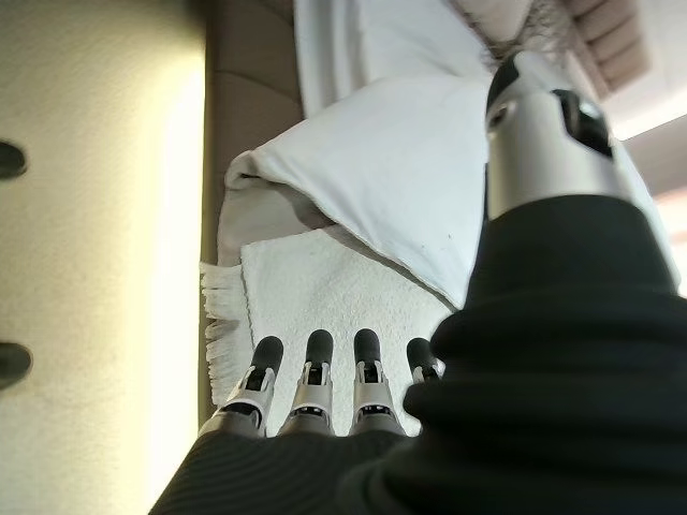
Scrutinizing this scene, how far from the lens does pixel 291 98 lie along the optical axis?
0.650 metres

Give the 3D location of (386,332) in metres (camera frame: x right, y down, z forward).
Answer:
(0.064, 0.087, 0.404)

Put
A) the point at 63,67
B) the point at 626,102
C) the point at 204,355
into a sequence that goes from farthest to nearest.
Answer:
the point at 626,102
the point at 63,67
the point at 204,355

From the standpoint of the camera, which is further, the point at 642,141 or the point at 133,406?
the point at 642,141

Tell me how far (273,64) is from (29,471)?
76.3 cm

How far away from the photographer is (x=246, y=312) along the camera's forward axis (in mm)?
429

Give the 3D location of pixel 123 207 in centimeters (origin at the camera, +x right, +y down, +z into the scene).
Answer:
(-38.6, -9.8, 60.9)

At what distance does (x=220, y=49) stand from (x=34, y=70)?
319mm

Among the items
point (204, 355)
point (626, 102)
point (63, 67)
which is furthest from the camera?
point (626, 102)

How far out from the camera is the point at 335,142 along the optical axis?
44.0 cm

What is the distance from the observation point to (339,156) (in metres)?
0.434

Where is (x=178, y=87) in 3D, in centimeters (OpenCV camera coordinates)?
(-33.8, -37.7, 72.2)

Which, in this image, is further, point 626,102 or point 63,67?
point 626,102

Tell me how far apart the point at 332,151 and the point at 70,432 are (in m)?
0.559

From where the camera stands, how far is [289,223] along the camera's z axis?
0.463 m

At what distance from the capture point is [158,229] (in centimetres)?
63.6

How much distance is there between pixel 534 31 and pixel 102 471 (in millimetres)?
1531

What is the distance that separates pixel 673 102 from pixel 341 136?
2617mm

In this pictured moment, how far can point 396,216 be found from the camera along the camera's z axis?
0.421 meters

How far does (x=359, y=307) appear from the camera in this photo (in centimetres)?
41.6

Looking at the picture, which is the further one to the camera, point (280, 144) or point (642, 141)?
point (642, 141)

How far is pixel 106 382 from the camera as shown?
1.754ft

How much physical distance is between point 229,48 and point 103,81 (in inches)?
10.09
